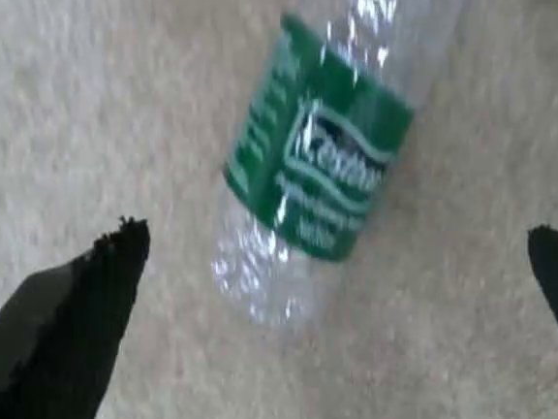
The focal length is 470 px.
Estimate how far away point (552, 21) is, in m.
0.194
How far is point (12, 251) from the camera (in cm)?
33.8
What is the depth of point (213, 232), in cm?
27.0
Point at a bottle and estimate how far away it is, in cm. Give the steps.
Location: (323, 151)
Edge pixels: (270, 60), (410, 122)
Size in the image = √((410 − 270)² + (122 − 60)²) = 153 px
Actual size ≈ 5.7 cm
Depth = focal length × actual size ÷ size in the image = 470 × 5.7 ÷ 153 = 17.5 cm
